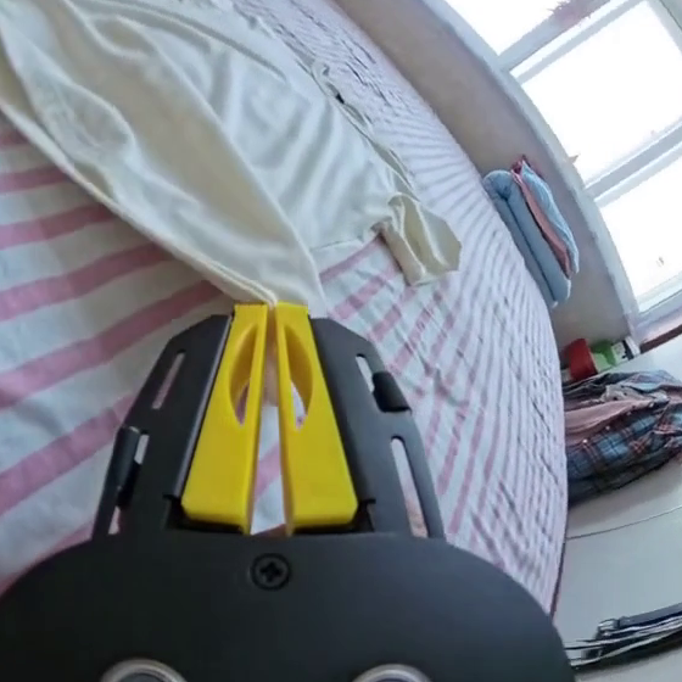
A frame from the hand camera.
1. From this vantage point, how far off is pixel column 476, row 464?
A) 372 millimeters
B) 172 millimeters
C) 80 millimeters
A)
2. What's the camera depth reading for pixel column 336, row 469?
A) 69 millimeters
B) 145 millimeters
A)
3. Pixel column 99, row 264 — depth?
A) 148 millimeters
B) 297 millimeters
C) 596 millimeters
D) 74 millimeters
A)
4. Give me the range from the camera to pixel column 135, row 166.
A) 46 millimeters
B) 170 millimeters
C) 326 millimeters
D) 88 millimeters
B)
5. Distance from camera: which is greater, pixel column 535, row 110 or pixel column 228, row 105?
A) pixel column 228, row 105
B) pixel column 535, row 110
B)
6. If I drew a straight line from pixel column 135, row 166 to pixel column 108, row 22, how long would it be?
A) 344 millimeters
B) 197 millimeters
B)
